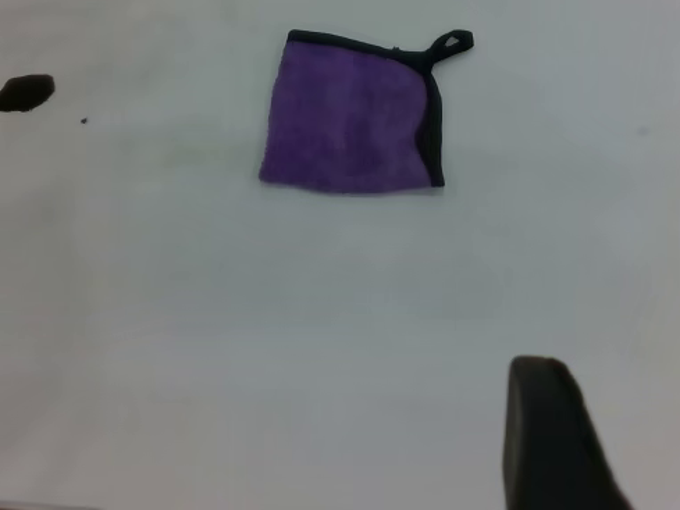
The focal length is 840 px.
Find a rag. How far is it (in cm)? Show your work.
Position in the image: (353, 117)
Edges: (273, 92), (441, 119)
Size in the image = sqrt((441 - 273)^2 + (119 - 92)^2) = 170 px
Actual size ≈ 11.5 cm
Distance from the camera = focal length * actual size / size in the image = 840 * 11.5 / 170 = 56.8 cm
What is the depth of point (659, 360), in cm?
48.4
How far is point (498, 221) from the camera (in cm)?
52.9
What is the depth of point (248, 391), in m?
0.48
